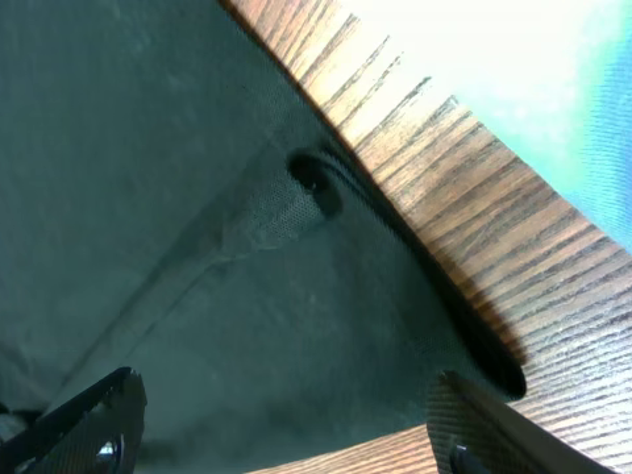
Operator: How far off is the spot at pixel (x=537, y=91) from the spot at pixel (x=339, y=265) in centimeters?
Robot: 9 centimeters
Operator: Report the depth value at the spot at pixel (x=242, y=281). Give it in centimeters.
Robot: 19 centimeters
Operator: Quick sanity check: the spot at pixel (x=420, y=342) more than 8 centimeters out from the camera?
Robot: yes
Operator: Looking at this photo, what's the depth of the spot at pixel (x=507, y=171) in centimeters?
Robot: 12 centimeters
Operator: Could you estimate how far the spot at pixel (x=204, y=299) is from the camera in centimeters?
Robot: 21 centimeters
